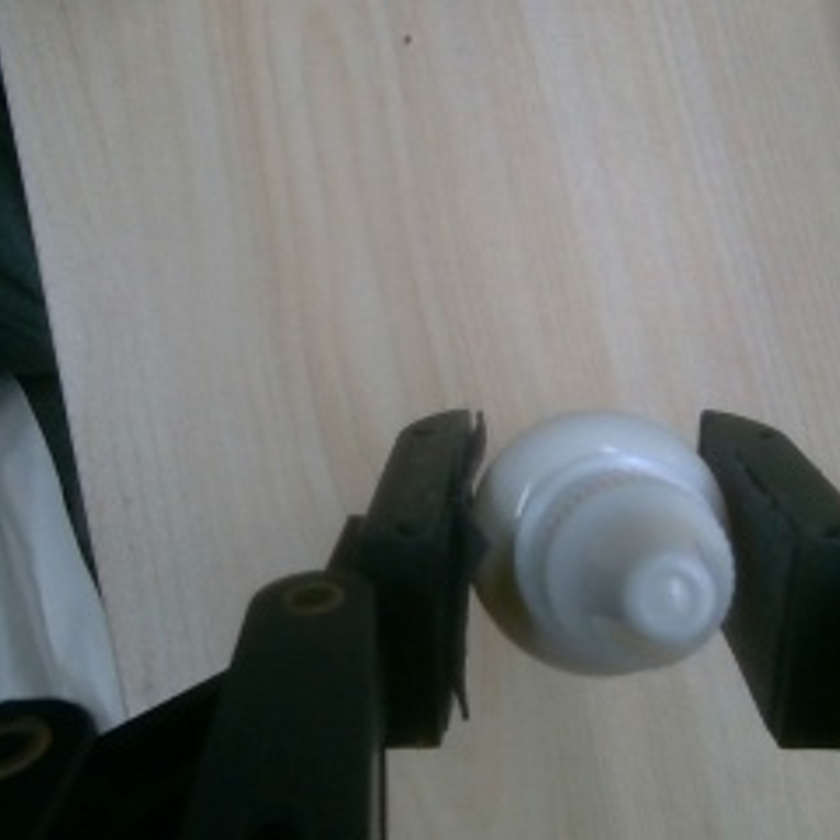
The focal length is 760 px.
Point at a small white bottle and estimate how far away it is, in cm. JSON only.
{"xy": [603, 575], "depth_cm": 7.4}
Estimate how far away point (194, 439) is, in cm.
15.6
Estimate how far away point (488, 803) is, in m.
0.155
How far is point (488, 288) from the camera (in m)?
0.162
